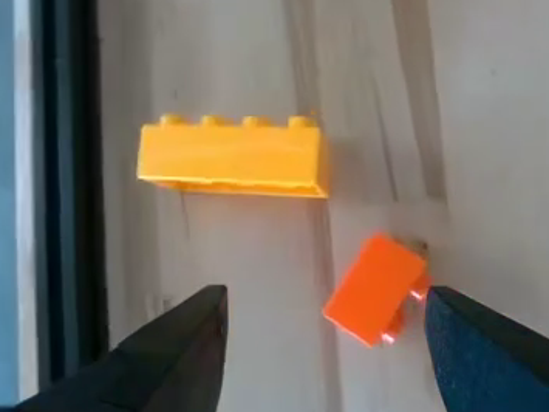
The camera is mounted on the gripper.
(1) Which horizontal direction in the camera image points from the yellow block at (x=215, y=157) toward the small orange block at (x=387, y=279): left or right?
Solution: right
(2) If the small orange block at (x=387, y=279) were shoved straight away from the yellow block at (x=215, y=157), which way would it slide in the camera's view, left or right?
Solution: right
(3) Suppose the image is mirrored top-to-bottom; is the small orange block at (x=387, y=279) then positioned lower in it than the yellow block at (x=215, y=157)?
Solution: no
